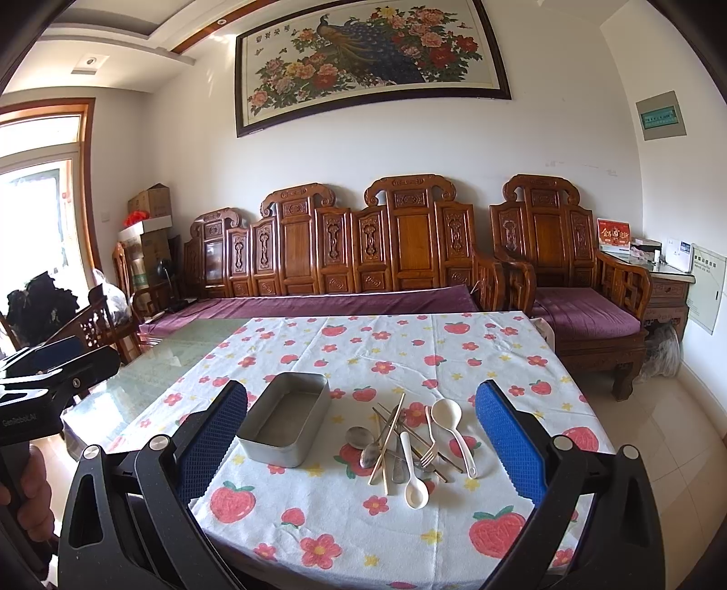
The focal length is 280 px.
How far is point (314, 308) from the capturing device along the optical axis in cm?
143.1

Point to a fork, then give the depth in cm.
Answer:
(432, 450), 37.8 cm

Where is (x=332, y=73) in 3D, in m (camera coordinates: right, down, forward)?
(-0.186, -1.470, 1.302)

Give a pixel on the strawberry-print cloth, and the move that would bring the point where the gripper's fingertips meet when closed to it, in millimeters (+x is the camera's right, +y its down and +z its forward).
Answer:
(318, 508), offset (-62, 251, 189)

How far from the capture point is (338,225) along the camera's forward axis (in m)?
1.606

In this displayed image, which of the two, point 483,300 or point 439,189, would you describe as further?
point 439,189

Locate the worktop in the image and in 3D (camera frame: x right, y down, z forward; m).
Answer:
[409,336], at (0.137, 0.087, 0.797)

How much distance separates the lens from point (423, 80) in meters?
1.224

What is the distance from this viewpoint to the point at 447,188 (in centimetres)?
141.0

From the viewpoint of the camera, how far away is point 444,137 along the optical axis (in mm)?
1354

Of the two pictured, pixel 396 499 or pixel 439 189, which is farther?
pixel 439 189

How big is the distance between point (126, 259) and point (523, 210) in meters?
2.691

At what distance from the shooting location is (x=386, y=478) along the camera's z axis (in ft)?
1.197

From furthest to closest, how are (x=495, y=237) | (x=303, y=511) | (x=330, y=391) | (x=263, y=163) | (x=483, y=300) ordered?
(x=263, y=163)
(x=495, y=237)
(x=483, y=300)
(x=330, y=391)
(x=303, y=511)

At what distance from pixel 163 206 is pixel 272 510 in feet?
7.965

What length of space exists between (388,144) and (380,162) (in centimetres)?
12.6

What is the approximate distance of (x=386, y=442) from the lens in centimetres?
42.6

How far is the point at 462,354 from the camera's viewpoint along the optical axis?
66.9cm

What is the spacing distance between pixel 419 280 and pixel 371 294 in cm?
27.9

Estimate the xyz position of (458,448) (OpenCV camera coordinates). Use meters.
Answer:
(0.159, 0.233, 0.399)
